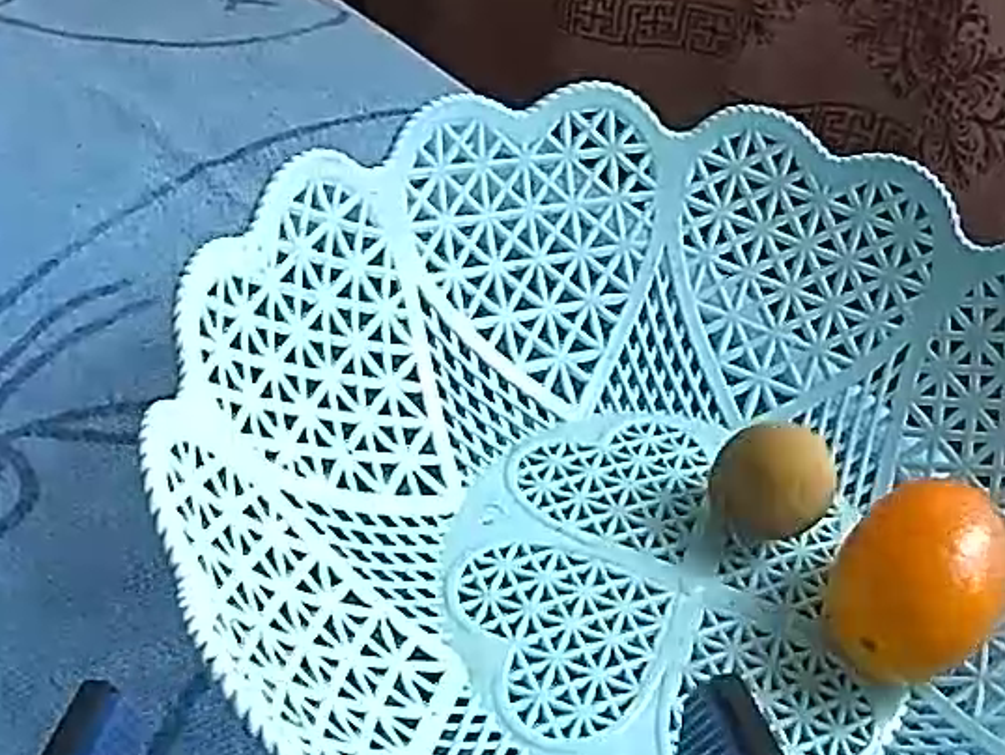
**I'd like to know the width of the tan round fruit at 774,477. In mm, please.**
27mm

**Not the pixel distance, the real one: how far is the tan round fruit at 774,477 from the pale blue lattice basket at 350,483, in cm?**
9cm

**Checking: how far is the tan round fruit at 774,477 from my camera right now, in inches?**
9in

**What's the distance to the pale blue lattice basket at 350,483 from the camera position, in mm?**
229mm

